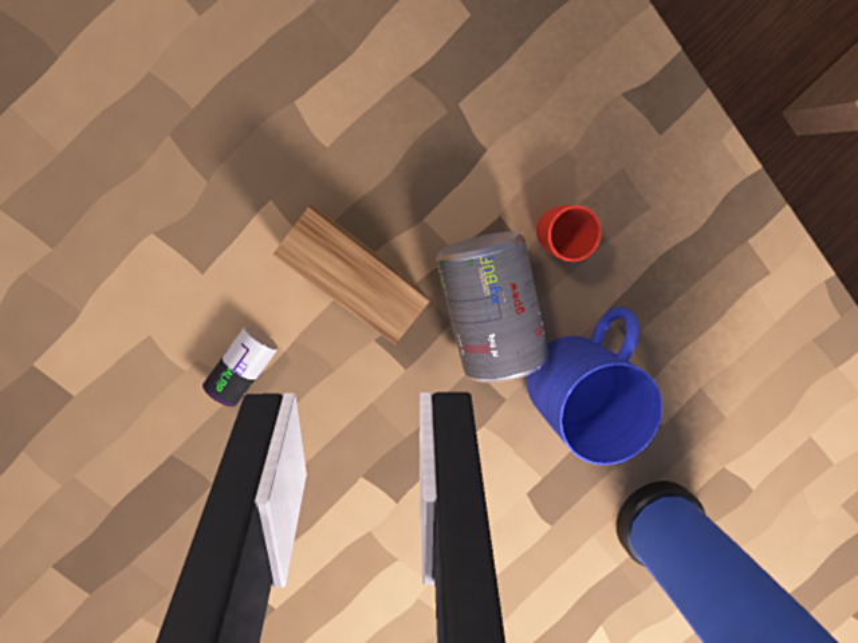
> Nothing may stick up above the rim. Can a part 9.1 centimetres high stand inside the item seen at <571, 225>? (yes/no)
No
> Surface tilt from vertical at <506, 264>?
About 74°
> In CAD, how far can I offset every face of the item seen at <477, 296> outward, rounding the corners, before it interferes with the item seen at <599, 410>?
About 1.1 centimetres
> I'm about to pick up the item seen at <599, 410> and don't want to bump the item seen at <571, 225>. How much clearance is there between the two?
About 5.4 centimetres
